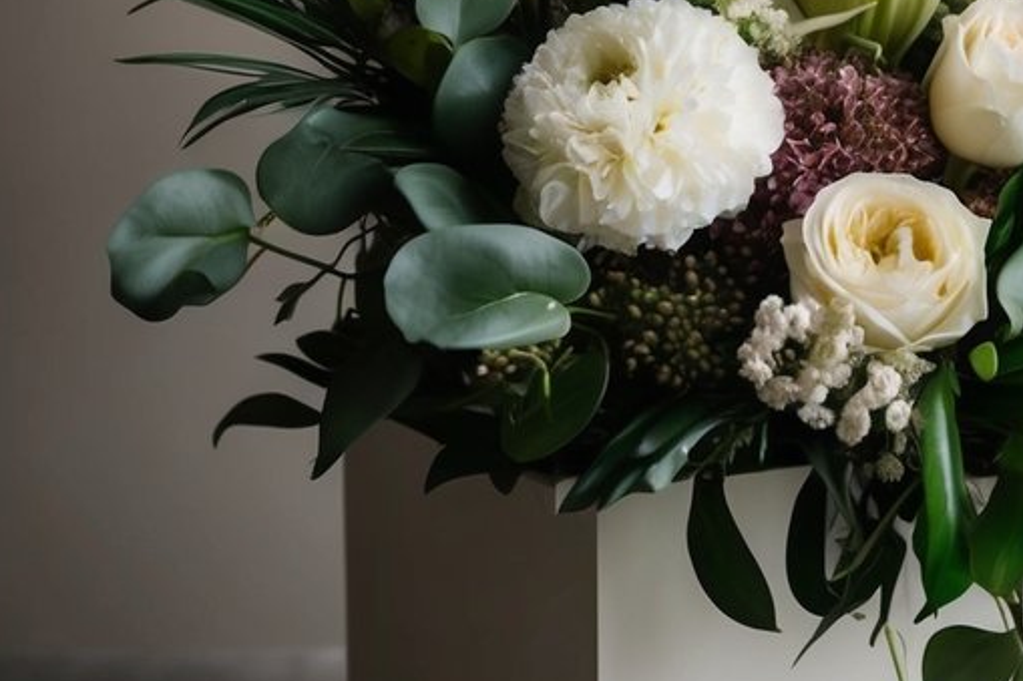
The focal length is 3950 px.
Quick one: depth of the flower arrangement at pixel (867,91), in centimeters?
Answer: Roughly 113.7 centimeters.
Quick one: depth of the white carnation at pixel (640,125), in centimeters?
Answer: Roughly 106.5 centimeters.
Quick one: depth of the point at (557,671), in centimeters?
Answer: Roughly 112.1 centimeters.
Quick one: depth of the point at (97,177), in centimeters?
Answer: Roughly 146.1 centimeters.
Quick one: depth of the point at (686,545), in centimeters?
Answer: Roughly 110.7 centimeters.
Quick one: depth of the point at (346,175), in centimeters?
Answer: Roughly 108.5 centimeters.
